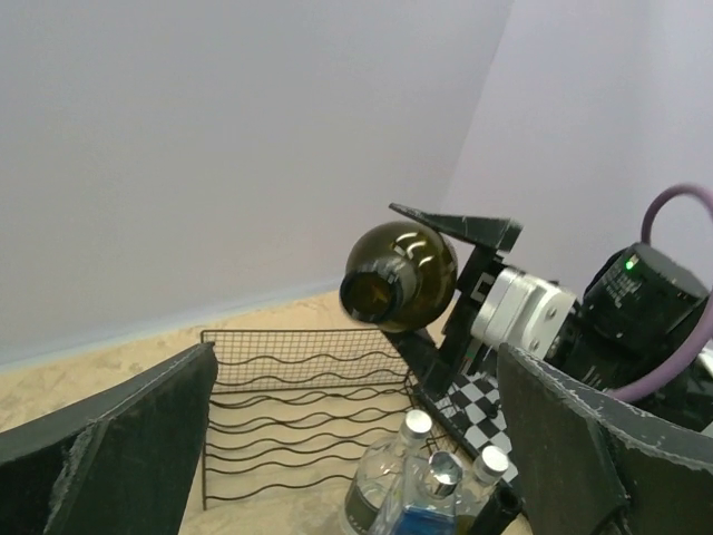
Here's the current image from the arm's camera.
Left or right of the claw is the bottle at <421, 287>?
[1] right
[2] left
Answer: 1
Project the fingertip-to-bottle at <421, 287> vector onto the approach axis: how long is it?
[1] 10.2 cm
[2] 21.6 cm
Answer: 1
